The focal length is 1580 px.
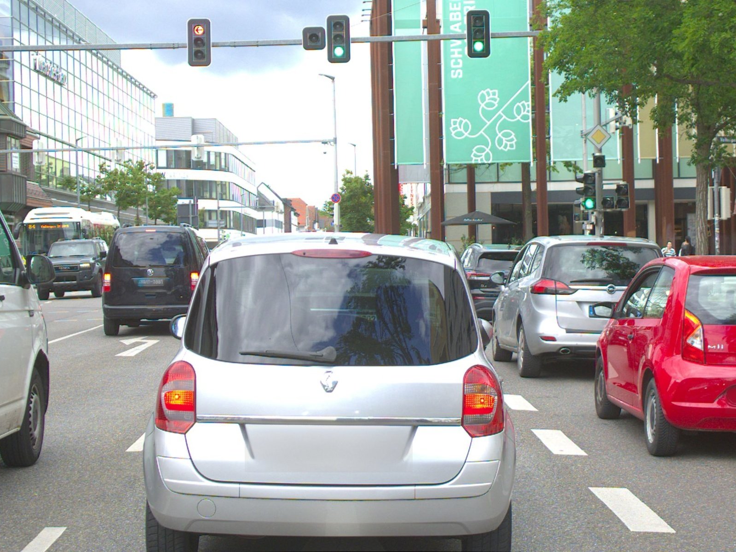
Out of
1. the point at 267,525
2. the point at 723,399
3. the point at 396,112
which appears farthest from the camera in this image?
the point at 396,112

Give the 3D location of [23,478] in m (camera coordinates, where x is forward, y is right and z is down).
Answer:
(10.19, -2.23, 1.30)

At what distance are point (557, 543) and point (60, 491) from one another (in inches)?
127

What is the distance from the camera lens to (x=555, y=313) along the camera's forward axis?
57.5 ft

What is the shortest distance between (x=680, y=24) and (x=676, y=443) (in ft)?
43.6

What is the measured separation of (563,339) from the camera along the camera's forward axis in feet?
57.3

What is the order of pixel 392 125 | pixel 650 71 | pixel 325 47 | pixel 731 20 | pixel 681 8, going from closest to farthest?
pixel 731 20
pixel 681 8
pixel 650 71
pixel 325 47
pixel 392 125

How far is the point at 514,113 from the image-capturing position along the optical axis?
213 ft

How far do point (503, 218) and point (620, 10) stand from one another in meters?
49.6

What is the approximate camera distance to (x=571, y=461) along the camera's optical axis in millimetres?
11224

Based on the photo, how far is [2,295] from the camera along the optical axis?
9.34m

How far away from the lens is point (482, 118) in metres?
64.8

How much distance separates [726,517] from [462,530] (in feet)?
9.49

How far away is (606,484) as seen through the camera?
1024 centimetres

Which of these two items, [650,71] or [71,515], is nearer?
[71,515]

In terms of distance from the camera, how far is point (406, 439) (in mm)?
6693

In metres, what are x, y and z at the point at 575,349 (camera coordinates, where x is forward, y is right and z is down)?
(17.41, 2.29, 0.81)

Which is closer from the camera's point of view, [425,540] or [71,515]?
[425,540]

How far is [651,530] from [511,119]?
56.9m

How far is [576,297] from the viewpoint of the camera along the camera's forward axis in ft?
57.3

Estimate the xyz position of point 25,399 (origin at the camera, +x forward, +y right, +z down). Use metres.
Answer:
(9.84, -2.14, 0.77)

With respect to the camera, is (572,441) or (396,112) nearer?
(572,441)

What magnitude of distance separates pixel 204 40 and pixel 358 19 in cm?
340
